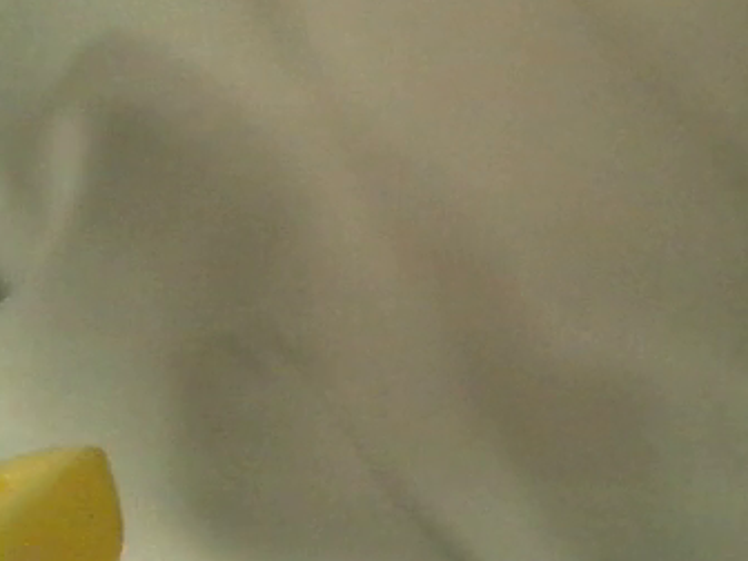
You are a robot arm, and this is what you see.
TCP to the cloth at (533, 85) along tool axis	3.8 in
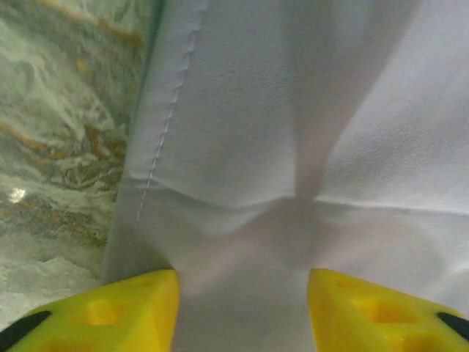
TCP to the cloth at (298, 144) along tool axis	0.5 in
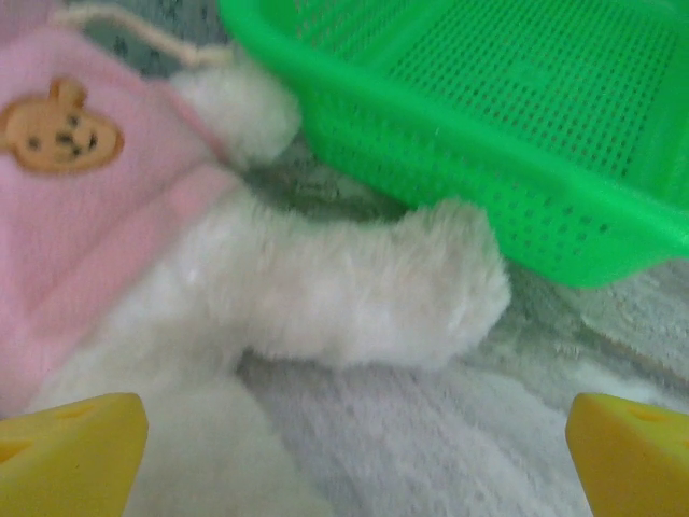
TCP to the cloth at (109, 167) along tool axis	2.3 in
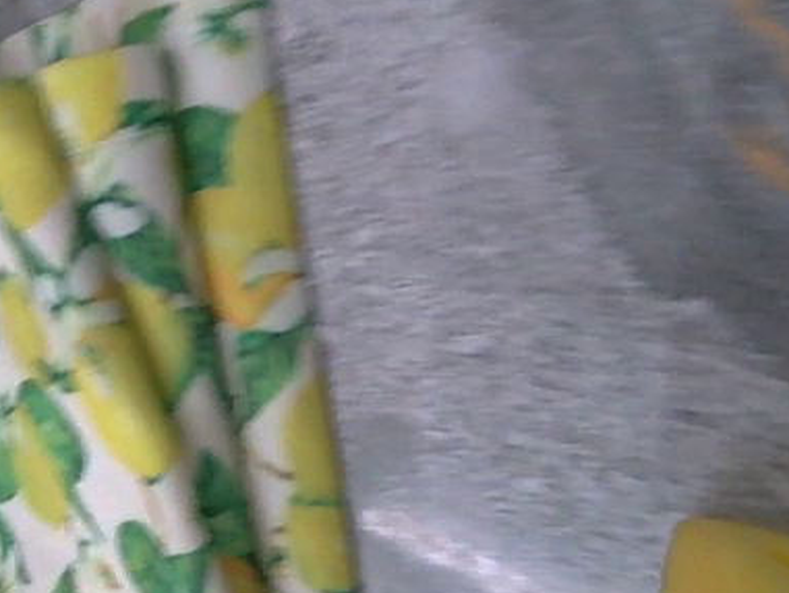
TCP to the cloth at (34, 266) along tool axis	2.0 in
